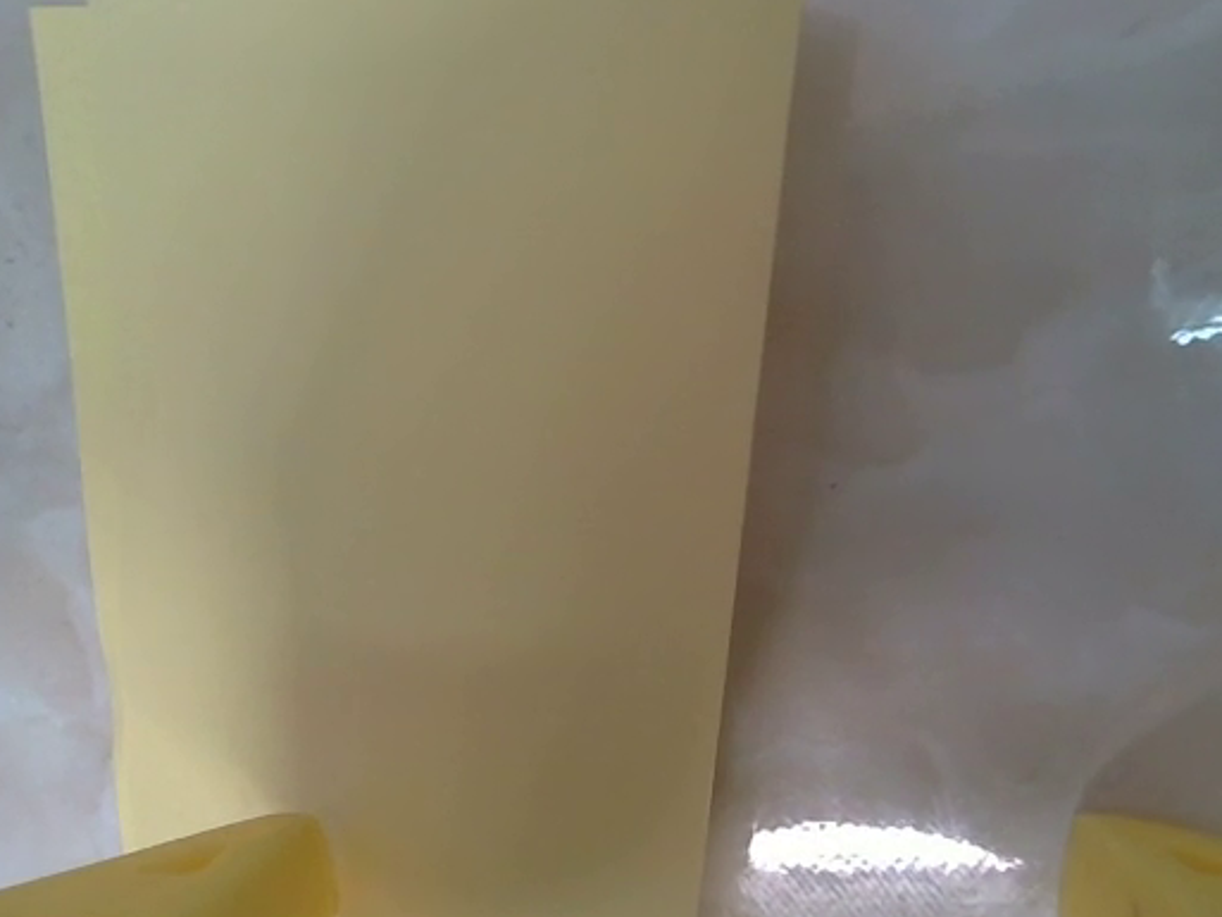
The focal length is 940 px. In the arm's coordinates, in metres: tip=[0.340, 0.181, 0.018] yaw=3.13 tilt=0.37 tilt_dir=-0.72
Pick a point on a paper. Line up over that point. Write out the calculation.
Paper: pixel (429, 472)
Going straight down, the gripper lands at: (718, 818)
Error right in the image ≈ -0.030 m
Error up in the image ≈ 0.037 m
Image right, in the arm's axes = (cos(yaw), sin(yaw)) = (cos(3.13), sin(3.13)) = (-1.000, 0.012)
Image up, in the arm's axes = (-sin(yaw), cos(yaw)) = (-0.012, -1.000)
Move = error right × image right + error up × image up = -0.030 × (-1.000, 0.012) + 0.037 × (-0.012, -1.000) = (0.030, -0.037) m
Target = tip + move = (0.340, 0.181) + (0.030, -0.037) = (0.370, 0.144) m
Length of the move = √(0.030² + (-0.037)²) = 0.048 m
Lined up already (within 0.02 m)? 0.048 ≥ 0.02, so no
